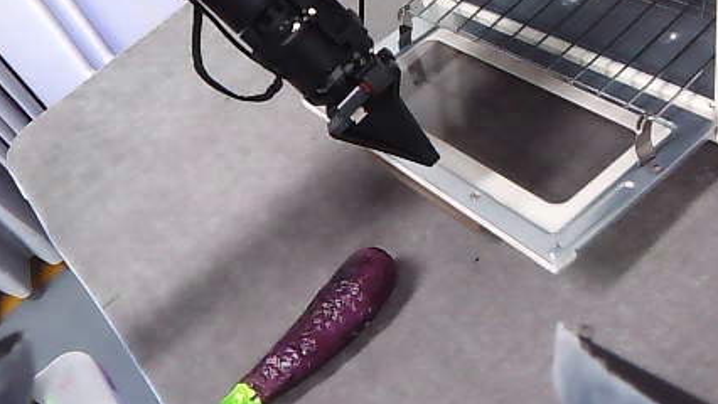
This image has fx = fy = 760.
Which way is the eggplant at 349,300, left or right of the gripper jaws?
Confirmed: right.

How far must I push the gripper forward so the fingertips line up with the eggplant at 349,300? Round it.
38 centimeters from the fingertips.

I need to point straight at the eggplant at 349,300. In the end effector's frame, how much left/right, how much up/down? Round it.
It's 3 centimeters to the right and 19 centimeters down in the gripper's frame.

